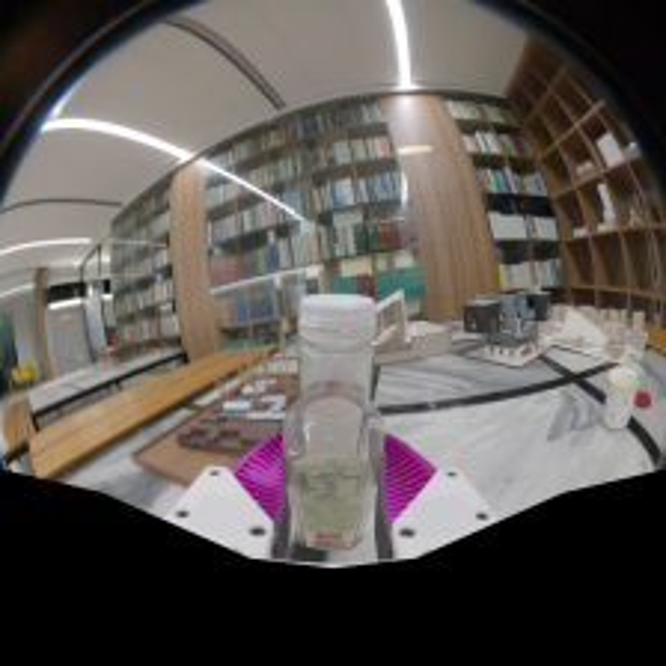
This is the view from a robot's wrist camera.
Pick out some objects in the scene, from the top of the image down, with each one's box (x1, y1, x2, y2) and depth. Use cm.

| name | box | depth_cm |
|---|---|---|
| wooden bookshelf | [205, 98, 419, 342] | 236.4 |
| wooden bookshelf | [110, 181, 178, 348] | 302.1 |
| white architectural model | [375, 291, 452, 366] | 92.2 |

